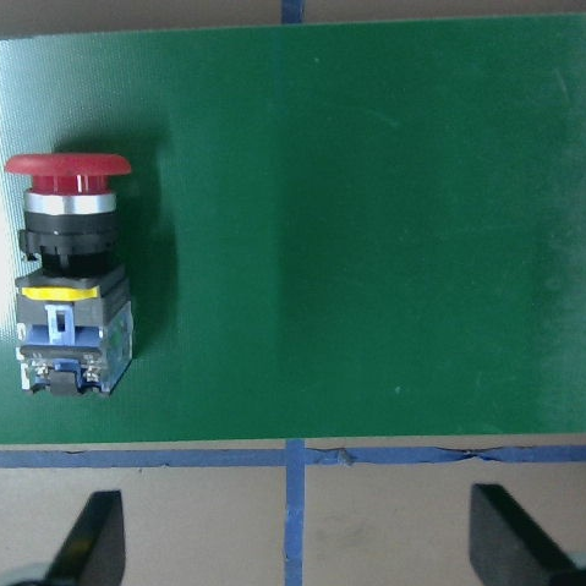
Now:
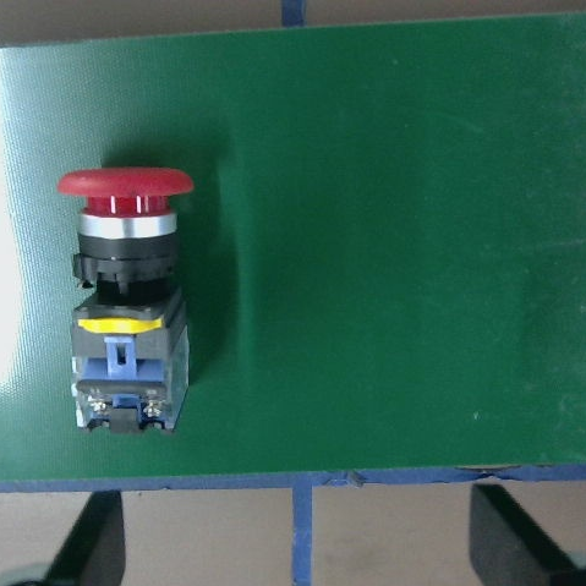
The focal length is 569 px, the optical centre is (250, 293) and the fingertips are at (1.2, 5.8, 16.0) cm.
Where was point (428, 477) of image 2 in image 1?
[415, 457]
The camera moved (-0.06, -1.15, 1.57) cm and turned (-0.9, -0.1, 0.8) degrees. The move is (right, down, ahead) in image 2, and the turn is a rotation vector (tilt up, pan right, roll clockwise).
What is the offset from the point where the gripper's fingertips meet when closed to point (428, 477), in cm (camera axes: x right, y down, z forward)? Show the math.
In image 1: (415, 457)
Lens distortion: small
Without the rotation = (415, 457) rotated by (0.9, 0.1, -0.8) degrees = (418, 445)
Disparity in y = 445 - 477 = -32 px
Pixels from centre = 445 - 293 = 152 px
Depth = (focal length · move down - pixels from centre · move ahead) / disparity = (569 · (-1.15) - 152 · 1.57) / (-32) = (-654.35 - 238.64) / (-32) = -892.99 / (-32) = 27.9 cm
Right of the camera = (x - centre x) · depth / focal length = (428 - 250) · 27.9 / 569 = 8.7 cm
Down from the camera = (y - centre y) · depth / focal length = (477 - 293) · 27.9 / 569 = 9.0 cm
From the fingertips = (right, down, depth) - fingertips = (8.7, 9.0, 27.9) - (1.2, 5.8, 16.0) = (7.5, 3.2, 11.9) cm
Between the fingers? no
